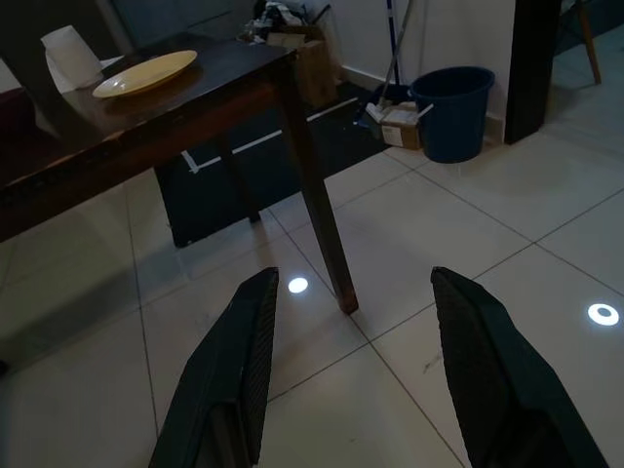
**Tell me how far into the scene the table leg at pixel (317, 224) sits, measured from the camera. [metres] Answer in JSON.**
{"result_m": 0.885}

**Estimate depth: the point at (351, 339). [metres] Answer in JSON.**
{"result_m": 1.012}

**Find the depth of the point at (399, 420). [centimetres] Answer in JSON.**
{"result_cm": 83.7}

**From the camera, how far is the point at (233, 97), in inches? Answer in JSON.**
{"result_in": 25.0}

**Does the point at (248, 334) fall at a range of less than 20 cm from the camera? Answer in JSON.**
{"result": true}

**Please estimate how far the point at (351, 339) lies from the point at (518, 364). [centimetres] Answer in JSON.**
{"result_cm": 97.9}

